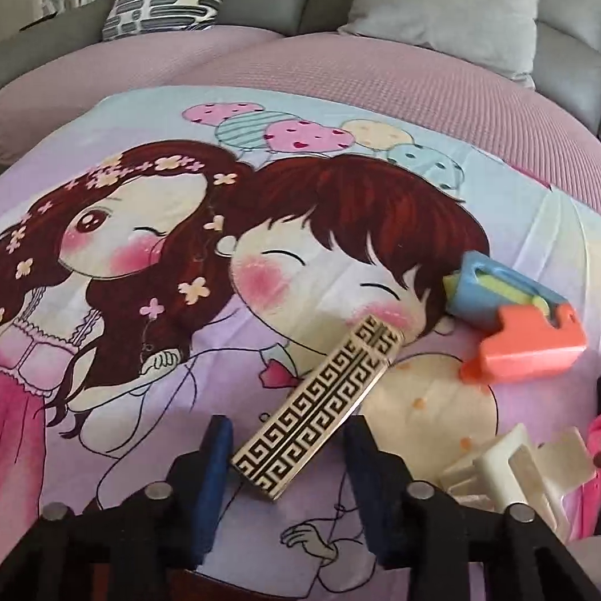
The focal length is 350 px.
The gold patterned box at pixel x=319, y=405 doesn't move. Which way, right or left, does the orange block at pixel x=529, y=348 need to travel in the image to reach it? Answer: left
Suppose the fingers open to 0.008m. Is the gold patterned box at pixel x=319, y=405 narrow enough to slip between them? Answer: no
